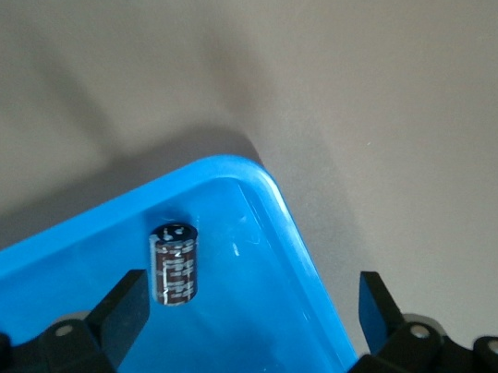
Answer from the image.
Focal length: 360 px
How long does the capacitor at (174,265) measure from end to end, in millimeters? Around 52 mm.
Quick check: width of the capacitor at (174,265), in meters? Around 0.028 m.
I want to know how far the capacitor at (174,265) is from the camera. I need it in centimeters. Around 22.6 cm.
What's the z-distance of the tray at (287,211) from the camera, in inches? Around 8.9 in.
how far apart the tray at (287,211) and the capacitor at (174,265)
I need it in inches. Around 3.1 in.
